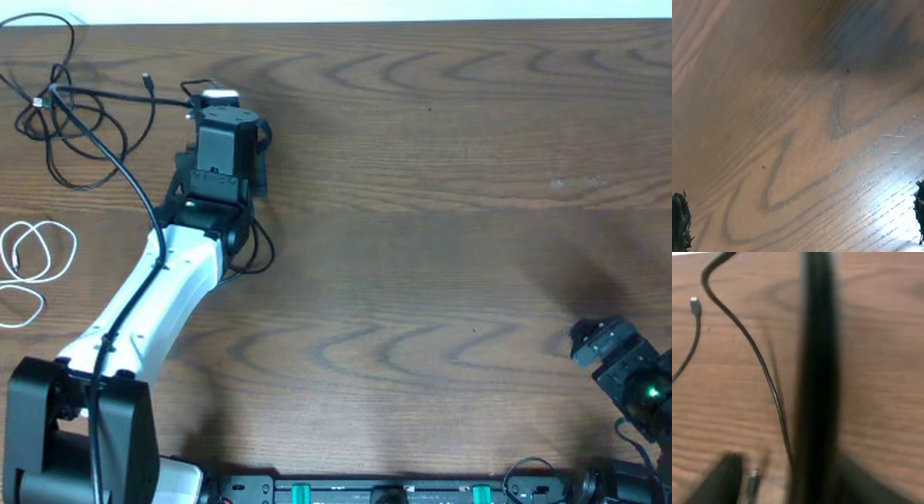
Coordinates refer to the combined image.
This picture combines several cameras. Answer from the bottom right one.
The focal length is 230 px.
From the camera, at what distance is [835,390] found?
0.26 meters

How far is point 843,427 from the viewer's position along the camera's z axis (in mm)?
238

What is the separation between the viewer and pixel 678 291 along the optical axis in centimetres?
33.8

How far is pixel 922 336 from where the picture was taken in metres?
0.27

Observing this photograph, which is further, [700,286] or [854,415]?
[700,286]

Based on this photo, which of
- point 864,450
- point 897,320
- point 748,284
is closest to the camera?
point 864,450

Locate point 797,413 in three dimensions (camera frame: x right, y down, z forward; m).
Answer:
(-0.002, 0.038, 0.248)

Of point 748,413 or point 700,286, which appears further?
point 700,286

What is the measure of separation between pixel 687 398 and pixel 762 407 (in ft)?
0.31

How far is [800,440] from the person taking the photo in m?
0.24

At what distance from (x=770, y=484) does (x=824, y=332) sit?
0.600 feet

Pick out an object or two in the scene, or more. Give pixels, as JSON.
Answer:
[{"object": "thick blurred black cord", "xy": [819, 357]}]

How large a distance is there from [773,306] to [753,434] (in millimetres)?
173

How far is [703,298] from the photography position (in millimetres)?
327

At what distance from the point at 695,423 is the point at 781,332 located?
153 mm

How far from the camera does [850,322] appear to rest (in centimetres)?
28.8

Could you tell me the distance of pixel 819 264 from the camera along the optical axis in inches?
13.01

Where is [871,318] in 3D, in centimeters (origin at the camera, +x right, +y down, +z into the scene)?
(9.0, -7.3, 28.7)
